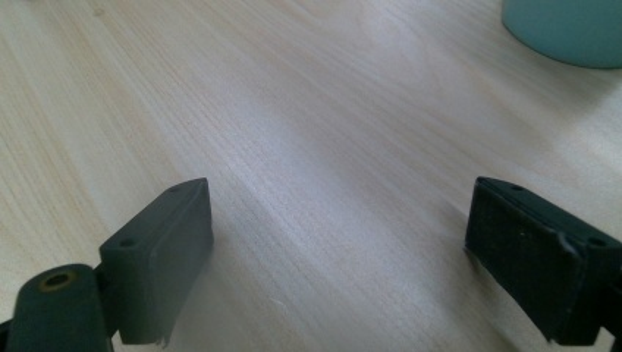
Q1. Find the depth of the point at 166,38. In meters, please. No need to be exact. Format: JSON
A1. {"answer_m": 0.15}

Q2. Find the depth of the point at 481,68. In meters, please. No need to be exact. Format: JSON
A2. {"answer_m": 0.14}

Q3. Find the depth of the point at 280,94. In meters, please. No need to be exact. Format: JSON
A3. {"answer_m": 0.13}

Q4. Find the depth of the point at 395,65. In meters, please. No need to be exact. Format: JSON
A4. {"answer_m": 0.14}

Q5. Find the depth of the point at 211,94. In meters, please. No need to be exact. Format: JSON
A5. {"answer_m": 0.13}

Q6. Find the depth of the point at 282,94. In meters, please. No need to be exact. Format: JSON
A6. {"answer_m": 0.13}

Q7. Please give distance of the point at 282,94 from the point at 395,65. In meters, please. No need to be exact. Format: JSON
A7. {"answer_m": 0.05}

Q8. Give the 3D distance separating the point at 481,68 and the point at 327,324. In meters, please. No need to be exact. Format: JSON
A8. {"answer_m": 0.12}

